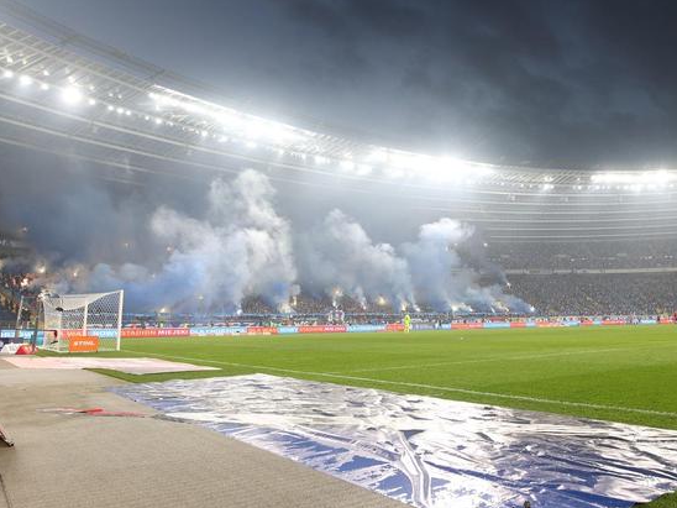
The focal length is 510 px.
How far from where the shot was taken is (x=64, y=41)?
29135 millimetres

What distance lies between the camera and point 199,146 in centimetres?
4456

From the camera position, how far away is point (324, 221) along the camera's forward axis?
67.4 meters

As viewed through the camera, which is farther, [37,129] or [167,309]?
[167,309]

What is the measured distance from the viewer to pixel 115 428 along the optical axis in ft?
20.2

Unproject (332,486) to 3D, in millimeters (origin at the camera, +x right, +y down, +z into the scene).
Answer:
(-47, 1853, 4063)

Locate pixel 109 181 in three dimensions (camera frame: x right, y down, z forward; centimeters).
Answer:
(-2446, -778, 5346)

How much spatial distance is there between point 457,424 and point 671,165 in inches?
2750

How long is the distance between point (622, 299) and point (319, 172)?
155 feet

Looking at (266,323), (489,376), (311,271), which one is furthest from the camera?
(311,271)

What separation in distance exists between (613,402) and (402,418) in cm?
371

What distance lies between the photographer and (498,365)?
14051mm

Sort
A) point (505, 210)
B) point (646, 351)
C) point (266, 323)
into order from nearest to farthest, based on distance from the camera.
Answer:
1. point (646, 351)
2. point (266, 323)
3. point (505, 210)

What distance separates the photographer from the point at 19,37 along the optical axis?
1122 inches

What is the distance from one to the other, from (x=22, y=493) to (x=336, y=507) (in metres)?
2.37

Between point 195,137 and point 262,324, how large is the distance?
57.0 feet

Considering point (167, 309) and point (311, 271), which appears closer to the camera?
point (167, 309)

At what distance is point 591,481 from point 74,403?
7371 millimetres

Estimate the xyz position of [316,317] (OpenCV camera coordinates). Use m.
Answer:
(-2.34, 6.72, 54.15)

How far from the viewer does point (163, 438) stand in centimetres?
565

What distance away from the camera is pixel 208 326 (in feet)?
132

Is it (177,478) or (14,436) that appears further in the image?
(14,436)

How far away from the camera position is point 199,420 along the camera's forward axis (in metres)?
6.62
